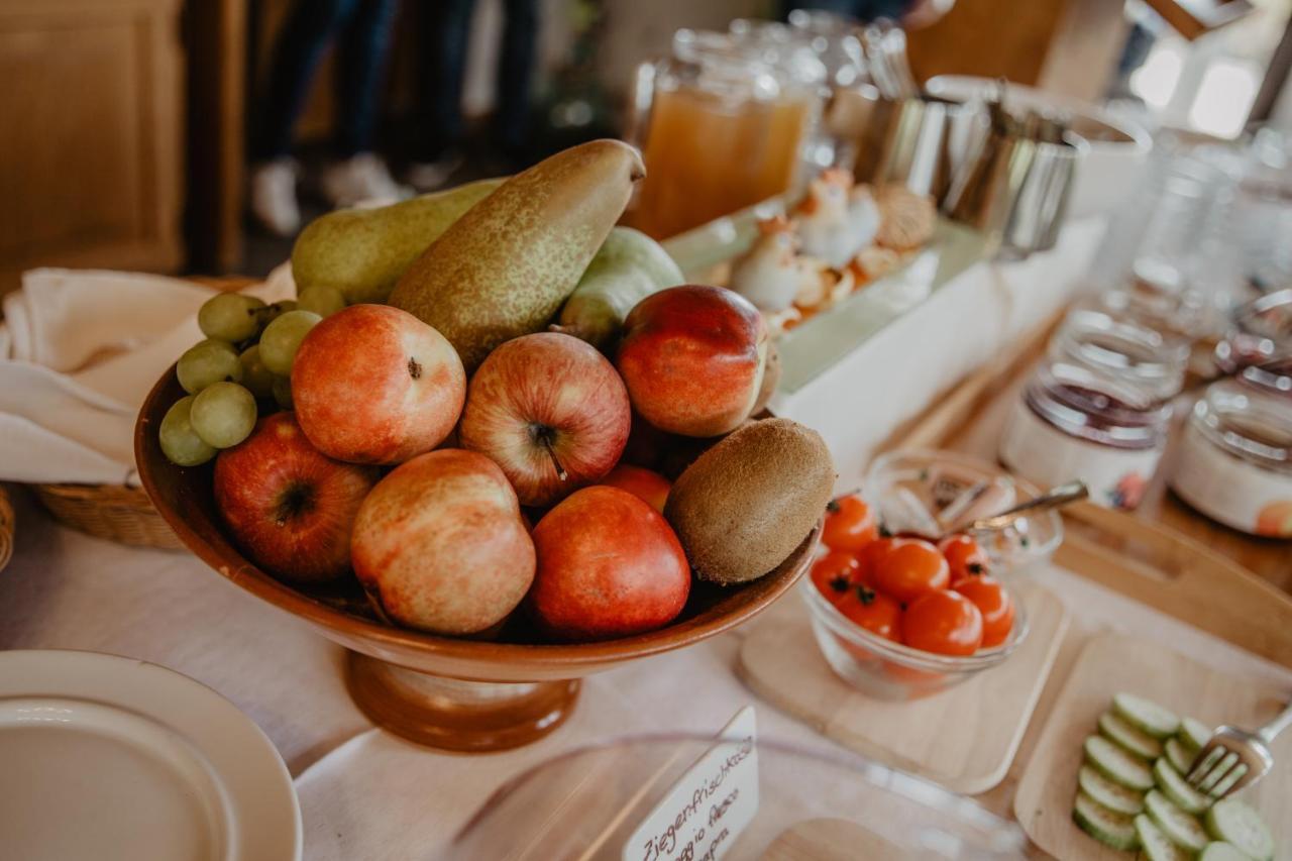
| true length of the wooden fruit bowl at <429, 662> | 263 mm |
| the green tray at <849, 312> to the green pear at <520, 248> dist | 332 mm |
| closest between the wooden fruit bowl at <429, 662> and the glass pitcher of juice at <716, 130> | the wooden fruit bowl |
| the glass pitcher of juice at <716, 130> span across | 144 mm |
